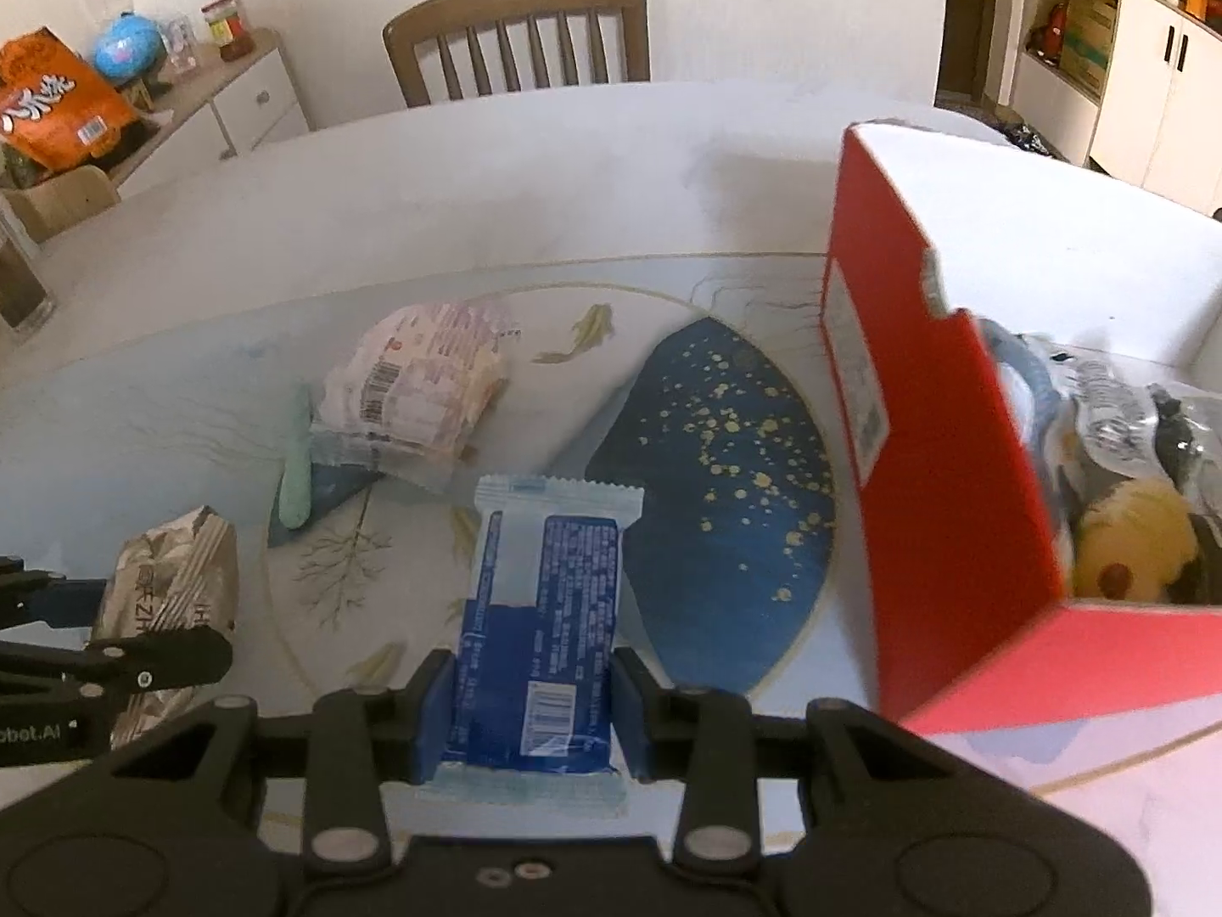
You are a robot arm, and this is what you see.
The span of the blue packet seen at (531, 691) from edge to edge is 4 centimetres.
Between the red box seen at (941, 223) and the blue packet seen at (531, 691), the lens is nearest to the blue packet.
